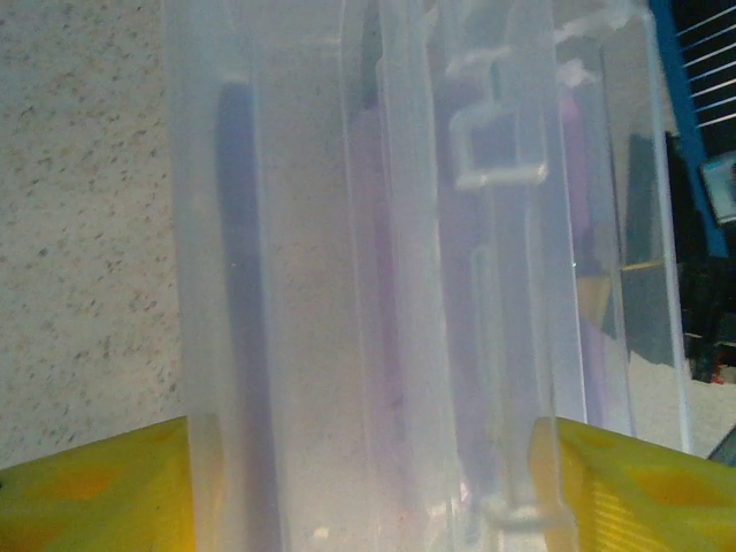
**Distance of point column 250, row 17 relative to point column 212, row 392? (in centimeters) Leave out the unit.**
21.8

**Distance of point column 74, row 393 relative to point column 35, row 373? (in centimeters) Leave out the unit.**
1.9

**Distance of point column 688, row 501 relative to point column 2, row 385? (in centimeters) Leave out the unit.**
25.1

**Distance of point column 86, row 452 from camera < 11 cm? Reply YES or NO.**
YES

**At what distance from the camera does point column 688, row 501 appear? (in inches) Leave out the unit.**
2.6

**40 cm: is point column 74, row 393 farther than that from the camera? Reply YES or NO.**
NO

